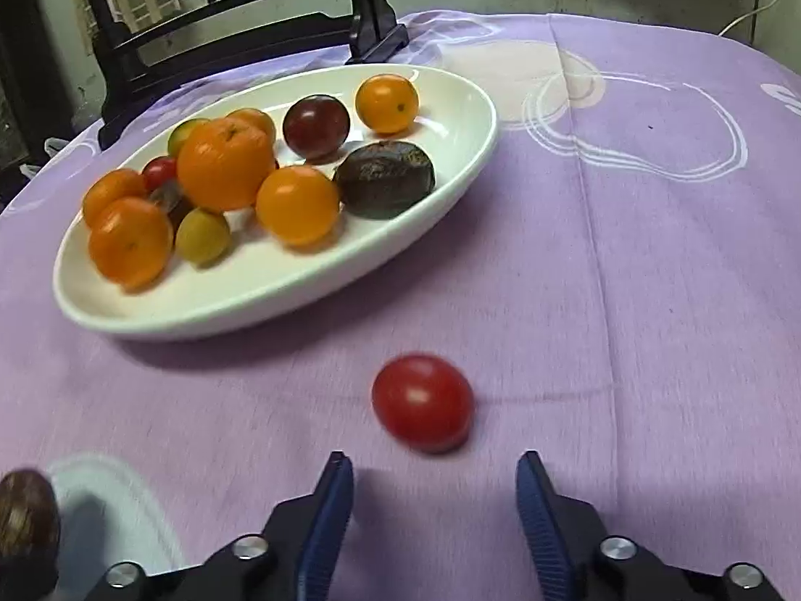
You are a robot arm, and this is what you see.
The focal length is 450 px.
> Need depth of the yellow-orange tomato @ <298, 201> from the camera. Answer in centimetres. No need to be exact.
I'd estimate 16 cm.
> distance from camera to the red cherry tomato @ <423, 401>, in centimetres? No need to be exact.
It's 12 cm away.
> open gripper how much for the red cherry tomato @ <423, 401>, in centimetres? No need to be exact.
Around 3 cm, I'd say.
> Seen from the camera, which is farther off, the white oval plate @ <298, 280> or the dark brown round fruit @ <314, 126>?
The farther one is the dark brown round fruit.
